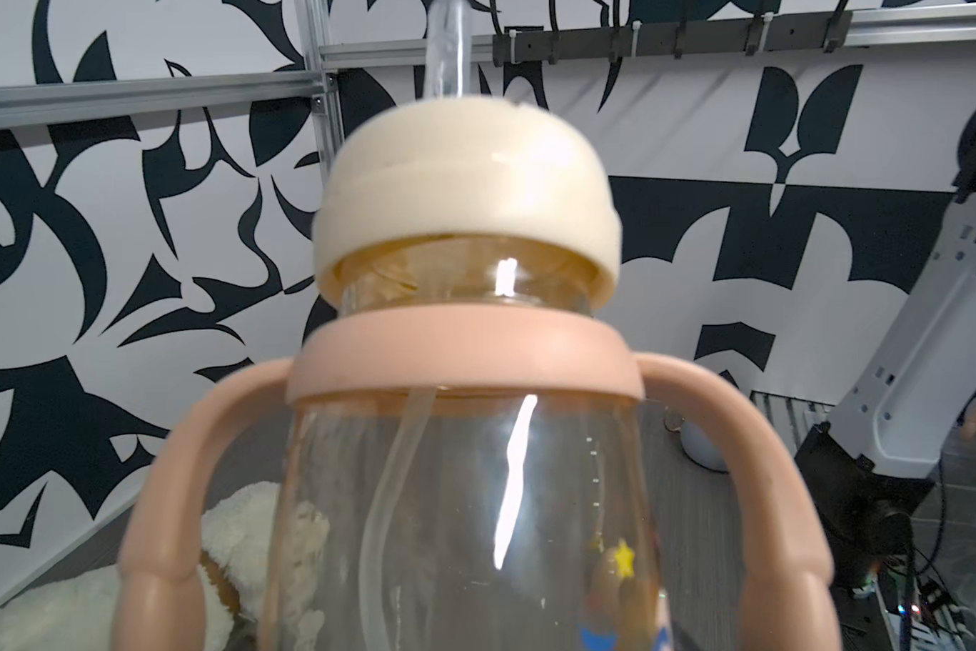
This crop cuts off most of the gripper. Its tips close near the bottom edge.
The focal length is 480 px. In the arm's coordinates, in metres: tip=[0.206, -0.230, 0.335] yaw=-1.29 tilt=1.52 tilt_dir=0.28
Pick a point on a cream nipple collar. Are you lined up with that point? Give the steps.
Cream nipple collar: pixel (465, 187)
Spot straight below the gripper: (455, 649)
Gap right in the picture: about 0.006 m
Gap up in the picture: about 0.013 m
Picture right, in the arm's axes = (cos(yaw), sin(yaw)) = (cos(-1.29), sin(-1.29)) = (0.277, -0.961)
Picture up, in the arm's axes = (-sin(yaw), cos(yaw)) = (0.961, 0.277)
Move = gap right * picture right + gap up * picture up = 0.006 * (0.277, -0.961) + 0.013 * (0.961, 0.277) = (0.014, -0.002) m
New position = tip + move = (0.206, -0.230) + (0.014, -0.002) = (0.220, -0.232) m
Length of the move = sqrt(0.014^2 + (-0.002)^2) = 0.014 m
Lined up (within 0.02 m)? 0.014 < 0.02, so yes
